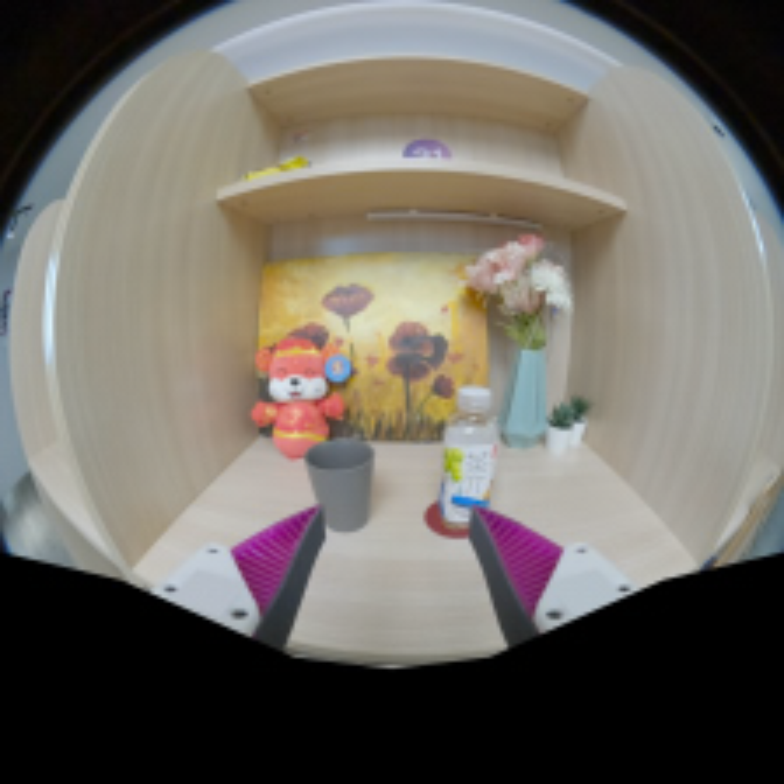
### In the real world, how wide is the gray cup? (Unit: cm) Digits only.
6.6

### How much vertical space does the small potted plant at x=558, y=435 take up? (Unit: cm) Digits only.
9.0

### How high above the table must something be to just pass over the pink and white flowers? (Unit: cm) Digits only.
39.6

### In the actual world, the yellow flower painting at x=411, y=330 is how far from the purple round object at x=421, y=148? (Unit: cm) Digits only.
44.5

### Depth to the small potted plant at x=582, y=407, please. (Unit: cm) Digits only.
56.7

